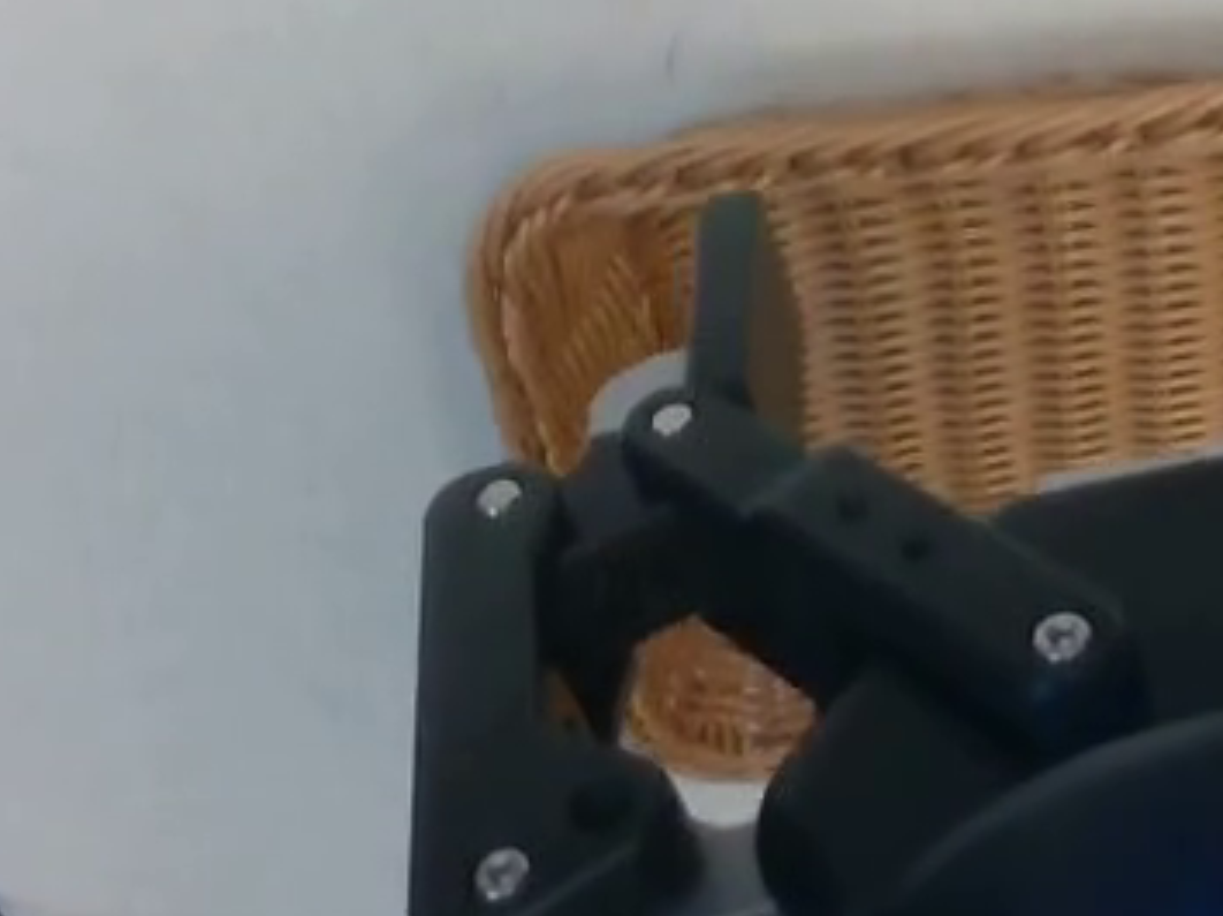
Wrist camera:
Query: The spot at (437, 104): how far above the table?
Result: About 0.0 centimeters
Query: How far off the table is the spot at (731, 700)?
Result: About 5.0 centimeters
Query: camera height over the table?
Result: About 44.4 centimeters
